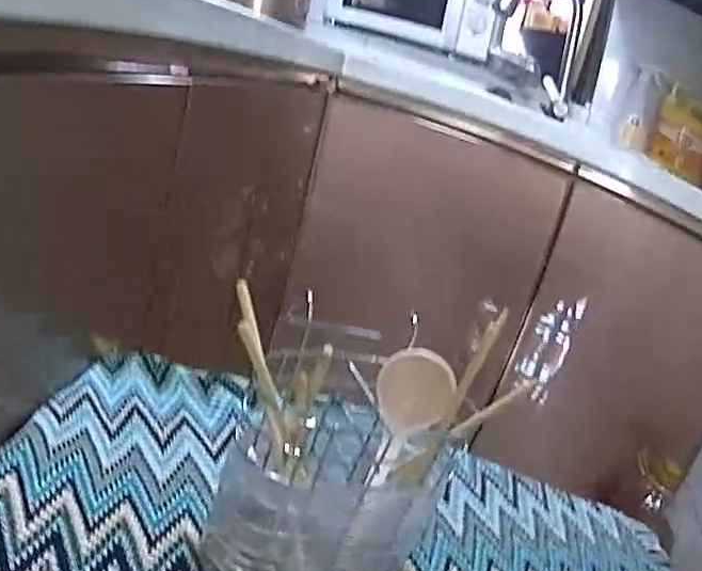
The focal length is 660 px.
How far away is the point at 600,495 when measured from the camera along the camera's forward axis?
1.221 metres

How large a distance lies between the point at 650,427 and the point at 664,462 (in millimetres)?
78

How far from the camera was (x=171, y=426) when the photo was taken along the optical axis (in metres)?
0.506

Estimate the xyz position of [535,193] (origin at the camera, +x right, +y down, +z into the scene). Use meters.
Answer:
(0.331, -0.168, 1.126)

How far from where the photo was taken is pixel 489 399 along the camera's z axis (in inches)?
48.65

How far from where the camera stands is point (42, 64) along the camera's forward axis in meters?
0.356

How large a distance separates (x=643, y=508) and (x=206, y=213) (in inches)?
37.01

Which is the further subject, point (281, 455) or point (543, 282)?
point (543, 282)

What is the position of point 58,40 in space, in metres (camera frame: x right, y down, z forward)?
(-0.168, -0.161, 0.361)

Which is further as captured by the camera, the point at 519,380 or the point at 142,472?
the point at 519,380

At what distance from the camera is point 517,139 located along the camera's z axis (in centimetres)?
111.0

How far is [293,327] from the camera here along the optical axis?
1278 millimetres

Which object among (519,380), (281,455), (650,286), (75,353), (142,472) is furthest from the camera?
(519,380)

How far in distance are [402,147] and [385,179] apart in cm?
6.7

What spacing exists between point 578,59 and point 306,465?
1476mm

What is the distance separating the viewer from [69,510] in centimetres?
37.4

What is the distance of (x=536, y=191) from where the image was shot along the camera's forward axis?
112.6 cm
